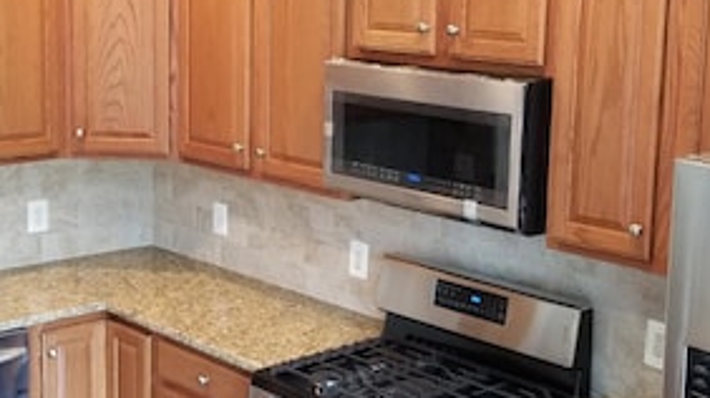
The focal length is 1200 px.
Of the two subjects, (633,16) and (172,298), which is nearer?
(633,16)

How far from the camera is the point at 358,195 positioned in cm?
333

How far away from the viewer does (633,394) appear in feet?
10.4

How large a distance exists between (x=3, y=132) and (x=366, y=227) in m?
1.20

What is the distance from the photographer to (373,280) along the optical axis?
151 inches

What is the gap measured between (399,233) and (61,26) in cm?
128

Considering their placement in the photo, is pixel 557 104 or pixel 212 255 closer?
pixel 557 104

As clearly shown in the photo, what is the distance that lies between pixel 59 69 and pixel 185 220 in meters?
0.89

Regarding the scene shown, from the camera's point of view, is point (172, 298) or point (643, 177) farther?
point (172, 298)

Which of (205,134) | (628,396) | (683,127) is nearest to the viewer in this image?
(683,127)

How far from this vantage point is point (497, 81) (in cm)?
292

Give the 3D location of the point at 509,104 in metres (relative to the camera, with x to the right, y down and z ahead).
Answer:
(0.37, -0.23, 2.89)

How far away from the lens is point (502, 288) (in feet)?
11.0

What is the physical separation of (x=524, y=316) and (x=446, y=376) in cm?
26

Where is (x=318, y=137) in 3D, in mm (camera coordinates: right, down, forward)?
(-107, -180, 3486)

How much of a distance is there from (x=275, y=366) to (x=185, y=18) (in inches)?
47.4

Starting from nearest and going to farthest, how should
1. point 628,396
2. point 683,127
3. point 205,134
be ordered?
1. point 683,127
2. point 628,396
3. point 205,134

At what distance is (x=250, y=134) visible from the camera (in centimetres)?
369

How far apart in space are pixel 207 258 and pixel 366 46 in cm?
144

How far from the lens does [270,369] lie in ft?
11.0

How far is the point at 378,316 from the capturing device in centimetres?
384

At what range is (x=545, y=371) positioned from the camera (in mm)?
3251

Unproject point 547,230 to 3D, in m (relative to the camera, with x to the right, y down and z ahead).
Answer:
(0.46, 0.07, 2.94)
